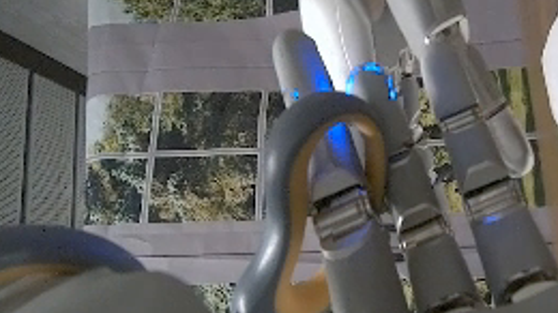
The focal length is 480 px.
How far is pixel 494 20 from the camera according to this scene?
2.674ft

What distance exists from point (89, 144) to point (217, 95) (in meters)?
0.245

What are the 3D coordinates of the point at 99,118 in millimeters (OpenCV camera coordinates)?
(-316, -60, 998)

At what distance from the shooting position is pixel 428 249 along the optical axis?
10.3 centimetres

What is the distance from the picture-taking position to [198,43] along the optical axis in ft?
3.335

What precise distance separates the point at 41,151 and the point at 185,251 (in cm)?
118.1

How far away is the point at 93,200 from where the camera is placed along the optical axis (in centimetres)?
94.3

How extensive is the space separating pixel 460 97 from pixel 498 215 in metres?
0.040

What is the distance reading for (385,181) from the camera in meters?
0.120

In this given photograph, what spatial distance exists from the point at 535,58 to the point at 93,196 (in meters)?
0.787

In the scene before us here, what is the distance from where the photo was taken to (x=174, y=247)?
87.7 centimetres

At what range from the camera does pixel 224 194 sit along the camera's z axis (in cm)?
88.7

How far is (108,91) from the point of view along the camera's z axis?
3.339 feet

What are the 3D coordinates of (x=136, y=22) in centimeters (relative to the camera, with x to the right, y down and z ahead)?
(-26.8, -24.4, 107.2)

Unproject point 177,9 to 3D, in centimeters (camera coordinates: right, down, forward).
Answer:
(-19.1, -27.2, 106.9)

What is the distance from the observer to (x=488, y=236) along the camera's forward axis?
0.099 meters

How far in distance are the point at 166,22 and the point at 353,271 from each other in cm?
102.0

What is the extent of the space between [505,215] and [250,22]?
0.951 meters
